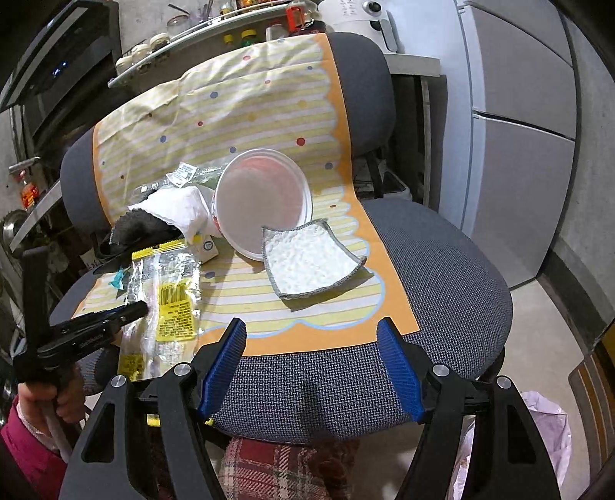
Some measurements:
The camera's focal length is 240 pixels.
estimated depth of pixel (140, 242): 28 centimetres
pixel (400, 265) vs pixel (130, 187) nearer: pixel (400, 265)
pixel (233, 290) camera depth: 27 centimetres
